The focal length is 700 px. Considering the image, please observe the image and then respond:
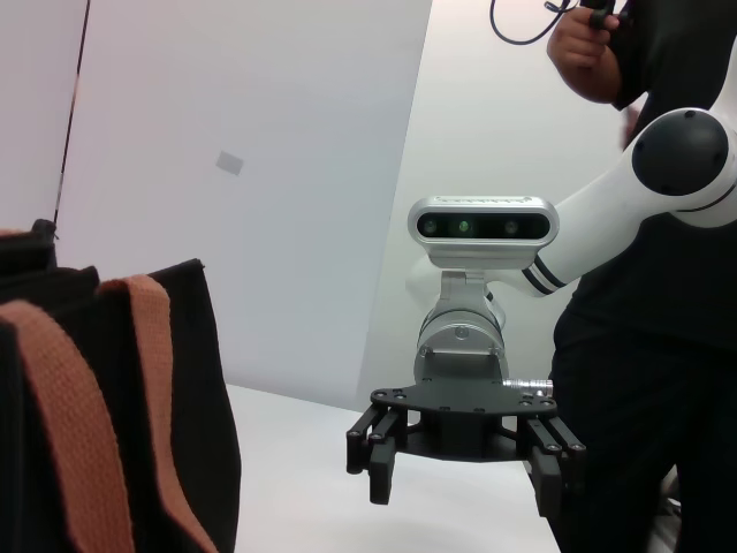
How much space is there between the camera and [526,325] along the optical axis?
1.85 m

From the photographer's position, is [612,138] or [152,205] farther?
[612,138]

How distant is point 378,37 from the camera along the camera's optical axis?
2.772 feet

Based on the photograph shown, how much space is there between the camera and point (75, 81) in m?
0.87

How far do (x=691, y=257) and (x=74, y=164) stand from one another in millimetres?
780

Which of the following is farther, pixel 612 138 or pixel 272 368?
pixel 612 138

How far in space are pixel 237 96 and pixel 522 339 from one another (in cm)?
121.0

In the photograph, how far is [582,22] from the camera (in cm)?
89.0

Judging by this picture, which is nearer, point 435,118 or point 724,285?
point 724,285

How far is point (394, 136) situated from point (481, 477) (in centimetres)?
41.2

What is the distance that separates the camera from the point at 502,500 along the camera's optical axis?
701 millimetres

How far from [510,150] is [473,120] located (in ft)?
0.40

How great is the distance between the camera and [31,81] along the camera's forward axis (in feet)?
2.57

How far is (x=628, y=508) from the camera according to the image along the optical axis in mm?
979

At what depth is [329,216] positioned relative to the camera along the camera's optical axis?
880mm

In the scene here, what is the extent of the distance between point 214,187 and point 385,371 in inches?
43.69

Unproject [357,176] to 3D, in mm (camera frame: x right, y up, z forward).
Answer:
(-4, 128, 871)

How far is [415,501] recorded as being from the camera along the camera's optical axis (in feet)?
2.15

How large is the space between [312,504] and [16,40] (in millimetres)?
564

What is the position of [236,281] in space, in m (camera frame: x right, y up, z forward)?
(-0.159, -0.003, 0.897)

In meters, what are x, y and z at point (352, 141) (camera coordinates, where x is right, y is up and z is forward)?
(-0.010, 0.171, 0.865)
